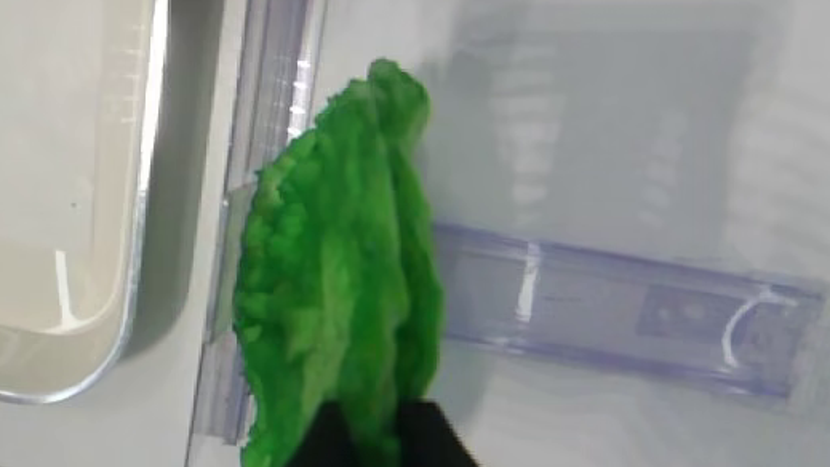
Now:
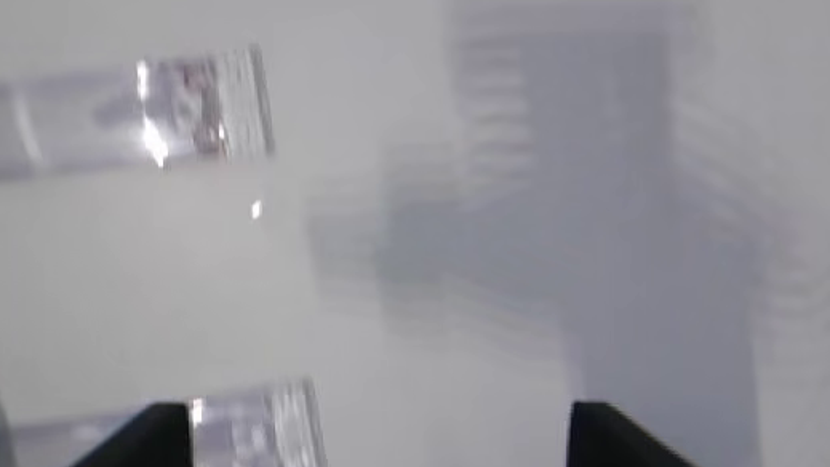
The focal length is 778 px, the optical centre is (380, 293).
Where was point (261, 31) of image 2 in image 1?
out of view
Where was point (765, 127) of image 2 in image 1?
out of view
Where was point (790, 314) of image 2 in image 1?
out of view
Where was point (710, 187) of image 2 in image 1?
out of view
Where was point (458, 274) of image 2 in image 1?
out of view
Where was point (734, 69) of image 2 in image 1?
out of view
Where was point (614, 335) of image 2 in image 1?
out of view
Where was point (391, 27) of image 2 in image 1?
out of view
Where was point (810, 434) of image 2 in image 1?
out of view
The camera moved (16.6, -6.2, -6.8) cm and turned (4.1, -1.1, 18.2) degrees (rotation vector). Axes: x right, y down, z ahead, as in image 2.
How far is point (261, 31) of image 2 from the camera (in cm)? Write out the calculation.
Same point in image 1: out of view, so can't triangulate
Depth: about 26.1 cm
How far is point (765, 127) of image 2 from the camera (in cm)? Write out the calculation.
Same point in image 1: out of view, so can't triangulate
Depth: about 27.0 cm
